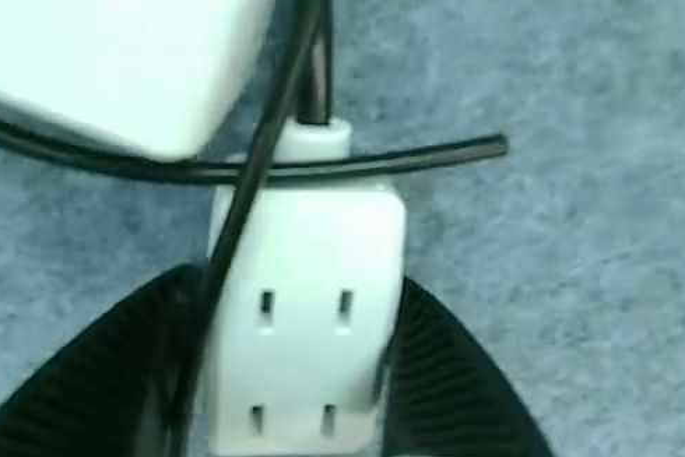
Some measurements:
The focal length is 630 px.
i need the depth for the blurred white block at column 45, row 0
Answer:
I'd estimate 6.9 centimeters.
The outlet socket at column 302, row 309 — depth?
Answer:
The outlet socket at column 302, row 309 sits about 10.2 centimeters away.
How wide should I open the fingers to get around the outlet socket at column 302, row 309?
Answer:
About 2.9 centimeters.
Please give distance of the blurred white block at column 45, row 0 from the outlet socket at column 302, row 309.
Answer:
Looks like 6.0 centimeters.
